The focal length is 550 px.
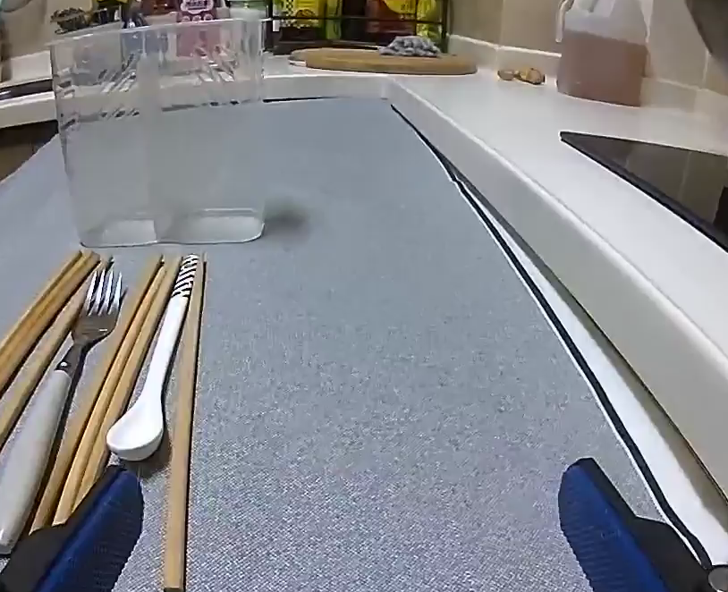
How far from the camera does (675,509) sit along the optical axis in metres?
0.18

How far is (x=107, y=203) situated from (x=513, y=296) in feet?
0.94

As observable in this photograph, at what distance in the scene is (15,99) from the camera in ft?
2.55

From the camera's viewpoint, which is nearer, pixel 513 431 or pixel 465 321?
pixel 513 431

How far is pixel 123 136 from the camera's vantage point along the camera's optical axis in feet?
1.12

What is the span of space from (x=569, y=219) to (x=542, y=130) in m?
0.26

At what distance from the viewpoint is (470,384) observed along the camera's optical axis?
0.822 ft

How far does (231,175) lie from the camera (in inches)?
14.39

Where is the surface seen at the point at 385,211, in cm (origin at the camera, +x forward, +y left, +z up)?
(42.9, -1.7, 6.7)

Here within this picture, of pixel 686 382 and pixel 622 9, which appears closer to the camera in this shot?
pixel 686 382

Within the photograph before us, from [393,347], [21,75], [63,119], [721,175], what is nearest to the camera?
[393,347]

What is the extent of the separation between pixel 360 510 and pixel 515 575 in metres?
0.06

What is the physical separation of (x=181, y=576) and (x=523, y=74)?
948mm

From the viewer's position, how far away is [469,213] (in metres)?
0.43

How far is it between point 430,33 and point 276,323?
1086mm

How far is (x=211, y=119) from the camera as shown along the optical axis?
0.34 metres

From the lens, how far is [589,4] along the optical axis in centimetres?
74.4

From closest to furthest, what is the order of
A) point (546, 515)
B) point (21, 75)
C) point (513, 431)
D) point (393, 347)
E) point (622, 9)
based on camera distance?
point (546, 515)
point (513, 431)
point (393, 347)
point (622, 9)
point (21, 75)

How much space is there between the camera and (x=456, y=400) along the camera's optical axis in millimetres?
241

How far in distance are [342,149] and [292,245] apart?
0.787 ft

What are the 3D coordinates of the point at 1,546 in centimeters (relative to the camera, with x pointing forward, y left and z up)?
(14.7, 12.7, -8.7)

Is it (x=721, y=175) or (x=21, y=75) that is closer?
(x=721, y=175)

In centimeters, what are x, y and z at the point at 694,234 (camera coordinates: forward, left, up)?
(29.4, -20.4, 4.0)
